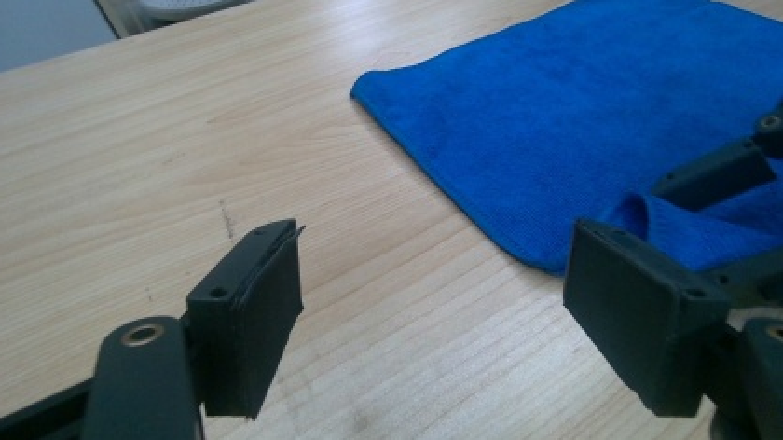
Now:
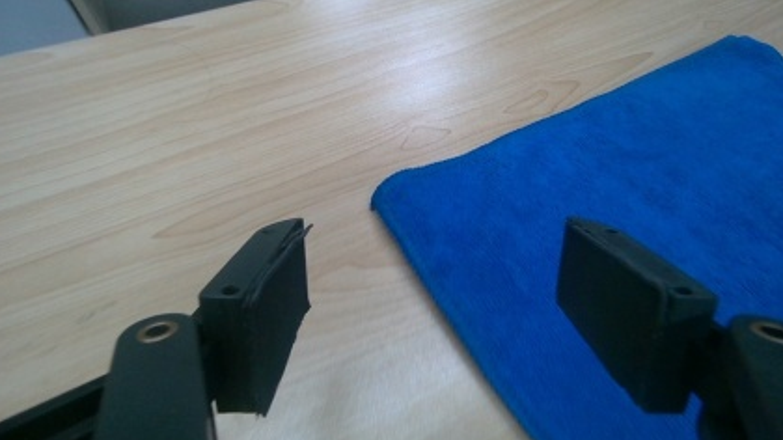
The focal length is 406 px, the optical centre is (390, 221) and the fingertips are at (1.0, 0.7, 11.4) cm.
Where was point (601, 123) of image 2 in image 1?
[522, 37]
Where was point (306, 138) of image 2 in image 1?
[308, 66]
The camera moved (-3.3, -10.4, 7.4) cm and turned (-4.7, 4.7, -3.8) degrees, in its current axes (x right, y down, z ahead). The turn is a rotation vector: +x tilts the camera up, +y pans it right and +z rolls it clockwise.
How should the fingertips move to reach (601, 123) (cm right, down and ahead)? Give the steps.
Same point in image 1: (522, 37)
Lens distortion: small
Without the rotation = (522, 37) rotated by (4.7, -4.7, 3.8) degrees = (504, 9)
Disparity in y = 9 − 123 = -114 px
Pixels from centre = 9 − 221 = -212 px
Depth = (focal length × move down − pixels from centre × move ahead) / disparity = (406 × (-10.4) − (-212) × 7.4) / (-114) = (-4222.4 − (-1568.8)) / (-114) = -2653.6 / (-114) = 23.3 cm
Right of the camera = (x − centre x) × depth / focal length = (601 − 390) × 23.3 / 406 = 12.1 cm
Down from the camera = (y − centre y) × depth / focal length = (123 − 221) × 23.3 / 406 = -5.6 cm
Offset = (right, down, depth) − fingertips = (12.1, -5.6, 23.3) − (1.0, 0.7, 11.4) = (11.1, -6.3, 11.9) cm
Between the fingers? no
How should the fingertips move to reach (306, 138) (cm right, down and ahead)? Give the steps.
Same point in image 1: (308, 66)
Lens distortion: small
Without the rotation = (308, 66) rotated by (4.7, -4.7, 3.8) degrees = (281, 16)
Disparity in y = 16 − 138 = -122 px
Pixels from centre = 16 − 221 = -205 px
Depth = (focal length × move down − pixels from centre × move ahead) / disparity = (406 × (-10.4) − (-205) × 7.4) / (-122) = (-4222.4 − (-1517)) / (-122) = -2705.4 / (-122) = 22.2 cm
Right of the camera = (x − centre x) × depth / focal length = (306 − 390) × 22.2 / 406 = -4.6 cm
Down from the camera = (y − centre y) × depth / focal length = (138 − 221) × 22.2 / 406 = -4.5 cm
Offset = (right, down, depth) − fingertips = (-4.6, -4.5, 22.2) − (1.0, 0.7, 11.4) = (-5.6, -5.2, 10.8) cm
Between the fingers? no
